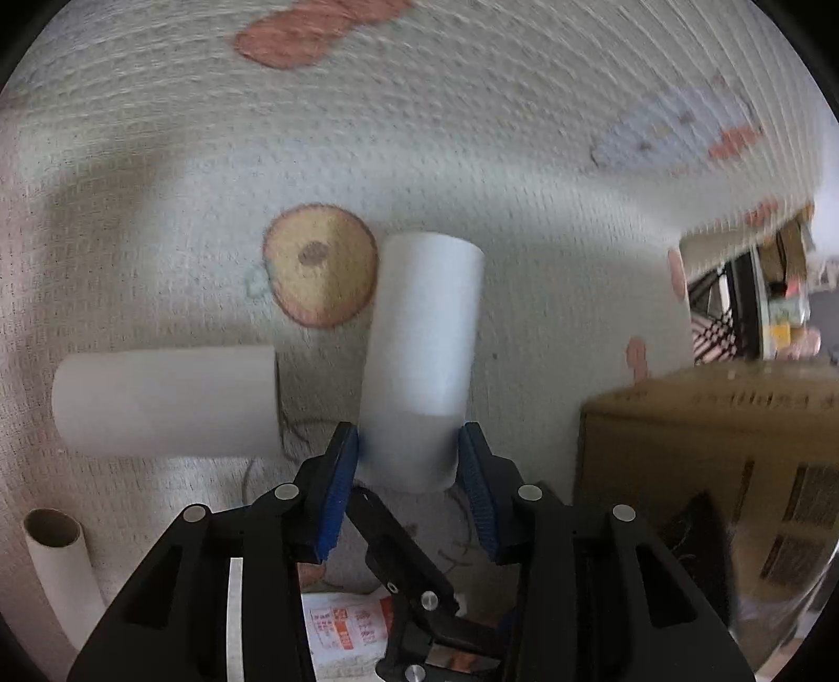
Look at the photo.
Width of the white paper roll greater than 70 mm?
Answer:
no
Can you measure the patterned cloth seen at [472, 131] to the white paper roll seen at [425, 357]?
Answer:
143 mm
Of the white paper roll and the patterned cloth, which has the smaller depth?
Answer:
the white paper roll
